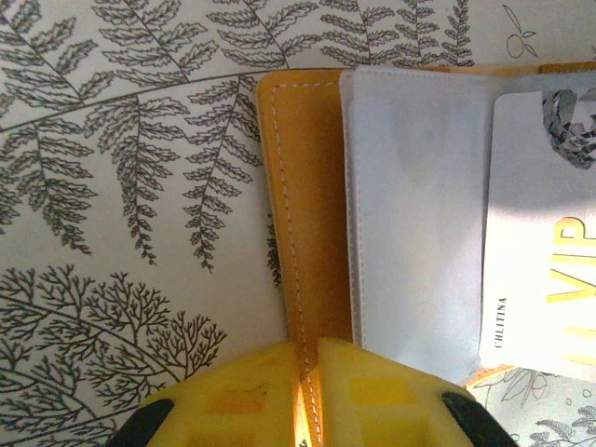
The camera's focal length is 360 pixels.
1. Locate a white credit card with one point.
[546, 251]
